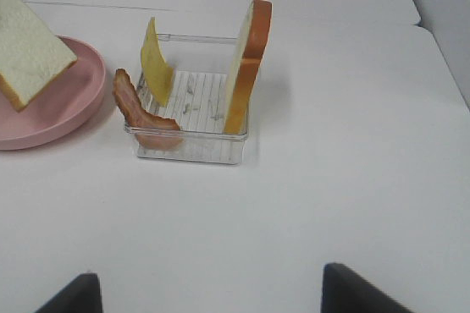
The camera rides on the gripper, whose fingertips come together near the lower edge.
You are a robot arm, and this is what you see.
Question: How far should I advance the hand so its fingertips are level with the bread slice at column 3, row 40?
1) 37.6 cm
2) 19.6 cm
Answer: 1) 37.6 cm

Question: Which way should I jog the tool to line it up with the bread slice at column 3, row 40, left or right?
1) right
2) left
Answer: 2) left

